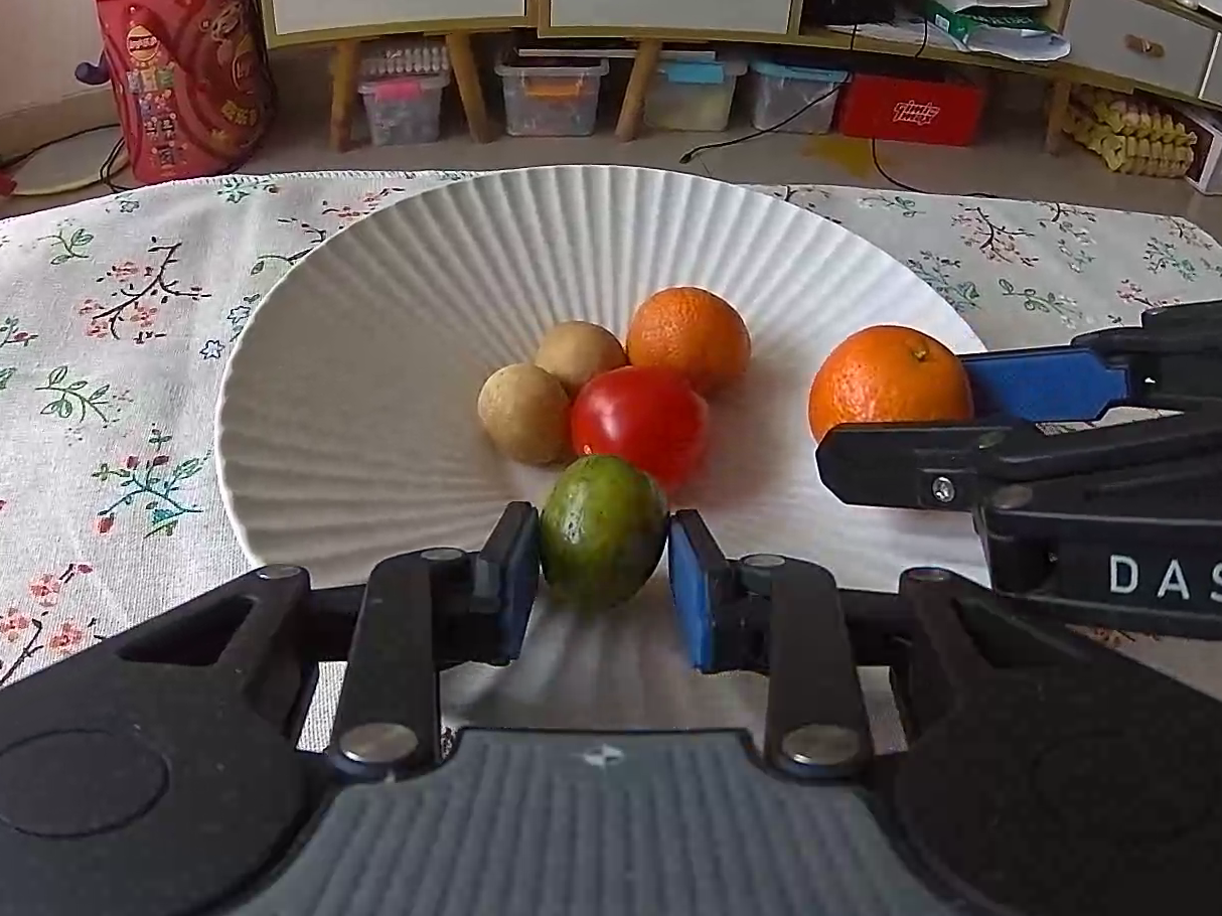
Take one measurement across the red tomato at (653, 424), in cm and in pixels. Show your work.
Physical span ~ 3.4 cm
Edge pixels: (580, 392), (703, 447)
Span in the image = sqrt((703 - 580)**2 + (447 - 392)**2) = 135 px
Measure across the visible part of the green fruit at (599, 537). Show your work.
Physical span ~ 3.3 cm
Edge pixels: (577, 606), (626, 459)
Span in the image = sqrt((626 - 577)**2 + (606 - 459)**2) = 155 px
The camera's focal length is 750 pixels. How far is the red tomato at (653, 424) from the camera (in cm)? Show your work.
Depth = focal length * physical span / span in the image = 750 * 3.4 / 135 = 18.9 cm
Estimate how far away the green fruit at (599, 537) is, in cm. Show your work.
Depth = focal length * physical span / span in the image = 750 * 3.3 / 155 = 16.0 cm
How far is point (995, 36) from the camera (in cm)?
102.7
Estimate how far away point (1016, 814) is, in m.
0.043
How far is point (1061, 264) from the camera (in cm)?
33.2
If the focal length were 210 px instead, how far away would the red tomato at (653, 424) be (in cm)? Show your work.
Depth = focal length * physical span / span in the image = 210 * 3.4 / 135 = 5.3 cm
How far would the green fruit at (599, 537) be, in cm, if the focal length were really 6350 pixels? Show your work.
Depth = focal length * physical span / span in the image = 6350 * 3.3 / 155 = 135.2 cm
